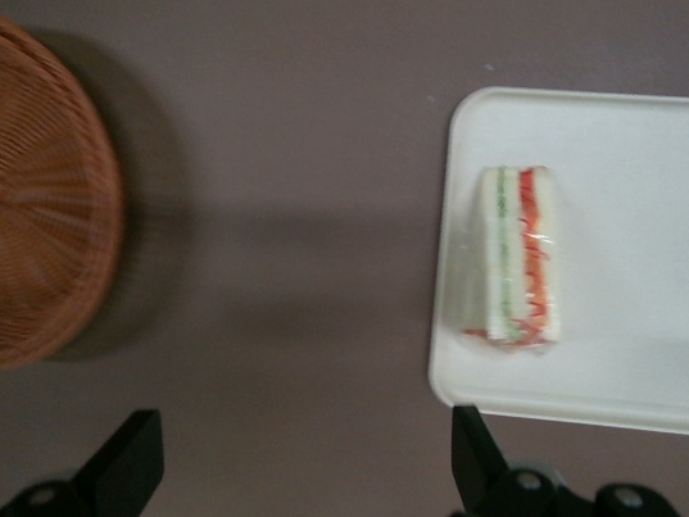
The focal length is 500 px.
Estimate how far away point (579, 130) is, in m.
0.38
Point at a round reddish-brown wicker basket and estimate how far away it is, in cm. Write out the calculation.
Pixel: (40, 187)
Opposite edges: (41, 44), (41, 358)
Size in pixels = 358 - 44 = 314 px
Real size ≈ 24.6 cm
Depth = focal length · real size / size in pixels = 500 · 24.6 / 314 = 39.2 cm
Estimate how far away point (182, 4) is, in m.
0.40
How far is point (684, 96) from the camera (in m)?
0.37
